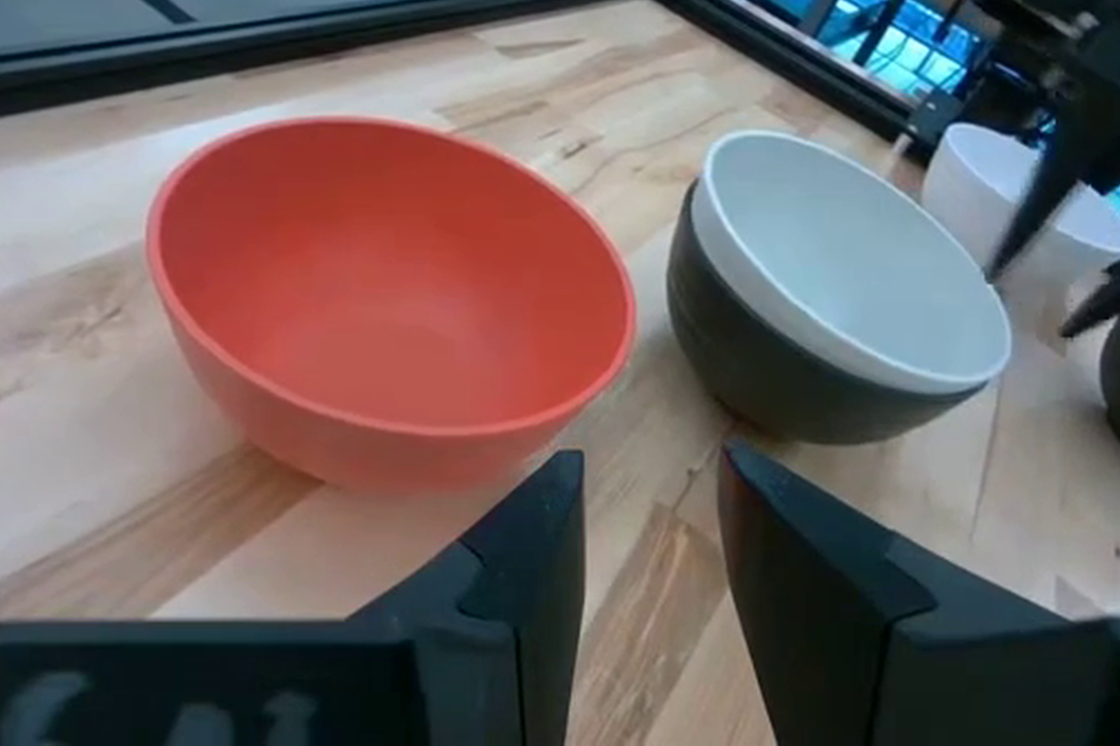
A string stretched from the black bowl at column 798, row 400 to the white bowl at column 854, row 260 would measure 12.4 cm.
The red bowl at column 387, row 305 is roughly 14.1 cm across.
